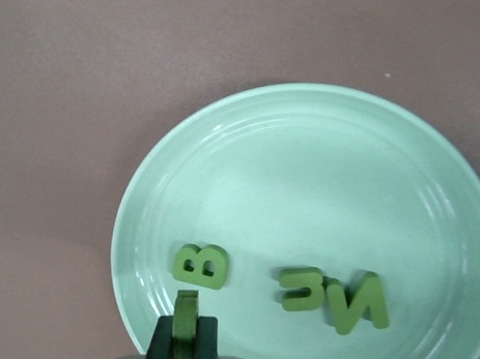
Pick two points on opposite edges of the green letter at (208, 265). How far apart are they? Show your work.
Physical size ≈ 3.2 cm
Edges: (174, 260), (227, 269)
Size in the image = √((227 − 174)² + (269 − 260)²) = 54 px
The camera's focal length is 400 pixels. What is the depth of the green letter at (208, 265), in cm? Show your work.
Depth = focal length × physical size ÷ size in the image = 400 × 3.2 ÷ 54 = 23.7 cm
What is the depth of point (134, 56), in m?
0.23
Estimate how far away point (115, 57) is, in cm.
22.7
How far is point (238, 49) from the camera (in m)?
0.21
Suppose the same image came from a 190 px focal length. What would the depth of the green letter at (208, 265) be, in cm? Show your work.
Depth = focal length × physical size ÷ size in the image = 190 × 3.2 ÷ 54 = 11.3 cm
